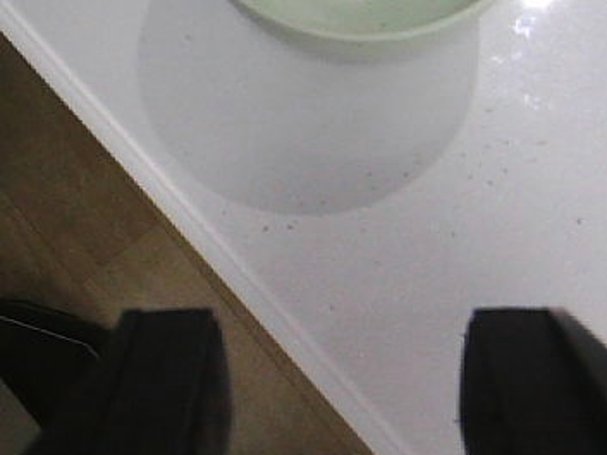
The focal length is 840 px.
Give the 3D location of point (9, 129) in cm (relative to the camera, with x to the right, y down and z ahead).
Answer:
(-40.2, -13.5, 116.5)

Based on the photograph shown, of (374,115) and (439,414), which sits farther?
(374,115)

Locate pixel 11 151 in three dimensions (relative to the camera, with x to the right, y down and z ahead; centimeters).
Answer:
(-39.6, -10.3, 115.7)

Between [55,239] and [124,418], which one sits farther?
[55,239]

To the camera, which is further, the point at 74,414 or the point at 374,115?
the point at 374,115

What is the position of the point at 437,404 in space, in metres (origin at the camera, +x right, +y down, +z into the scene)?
(0.047, 0.061, 0.301)

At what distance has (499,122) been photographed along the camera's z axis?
326 mm

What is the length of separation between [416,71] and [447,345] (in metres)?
0.107

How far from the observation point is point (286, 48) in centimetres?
33.5

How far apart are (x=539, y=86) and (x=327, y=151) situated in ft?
0.289

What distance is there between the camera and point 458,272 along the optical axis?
1.024 ft

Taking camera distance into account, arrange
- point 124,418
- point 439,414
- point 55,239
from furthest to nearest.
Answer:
1. point 55,239
2. point 439,414
3. point 124,418

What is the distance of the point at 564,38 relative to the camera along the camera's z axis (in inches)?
13.16

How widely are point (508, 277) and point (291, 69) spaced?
11.6 cm

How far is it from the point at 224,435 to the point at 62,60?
0.852ft

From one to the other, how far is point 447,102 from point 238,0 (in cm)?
10.0

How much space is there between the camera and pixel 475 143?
0.324 metres

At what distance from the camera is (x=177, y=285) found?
1.104 m

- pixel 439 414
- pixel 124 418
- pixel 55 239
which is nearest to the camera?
pixel 124 418

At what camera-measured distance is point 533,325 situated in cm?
10.6

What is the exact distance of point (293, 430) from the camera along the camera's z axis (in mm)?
1050

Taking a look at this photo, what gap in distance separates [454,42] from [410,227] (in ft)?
0.261

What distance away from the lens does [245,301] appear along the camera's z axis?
31.3 centimetres
